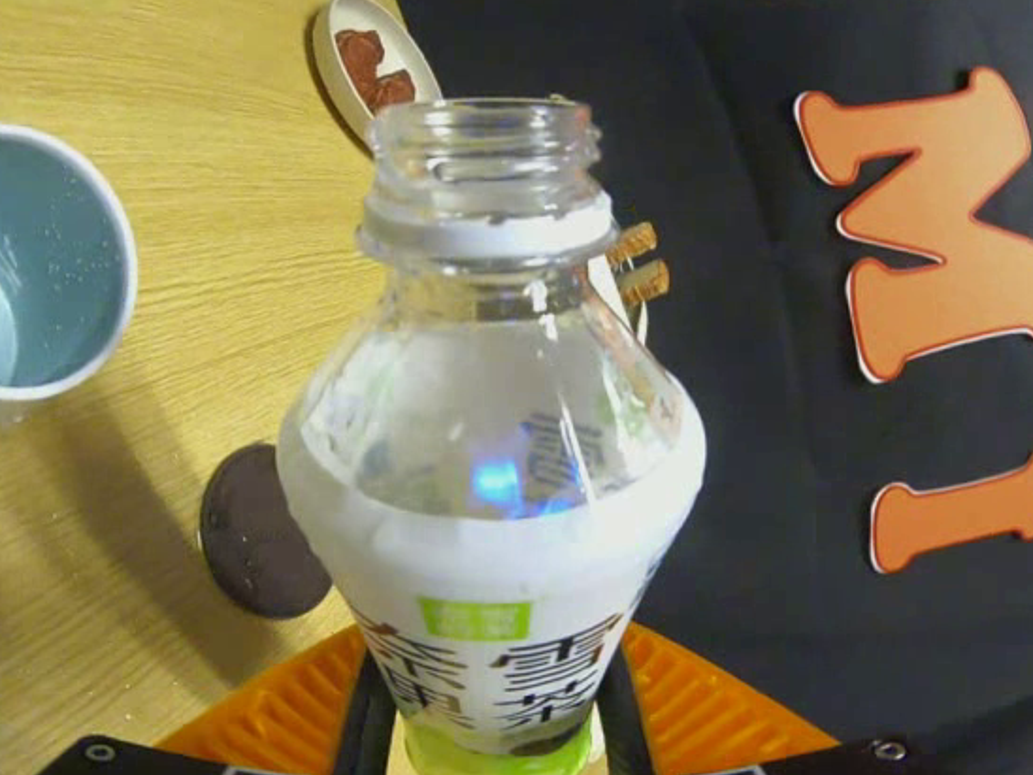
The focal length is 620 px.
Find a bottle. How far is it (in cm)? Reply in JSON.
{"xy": [489, 447], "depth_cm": 7.1}
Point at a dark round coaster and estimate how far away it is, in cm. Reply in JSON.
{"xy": [262, 560], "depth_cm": 25.8}
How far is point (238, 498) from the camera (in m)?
0.26
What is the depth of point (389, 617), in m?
0.08
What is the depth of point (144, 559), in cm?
20.0
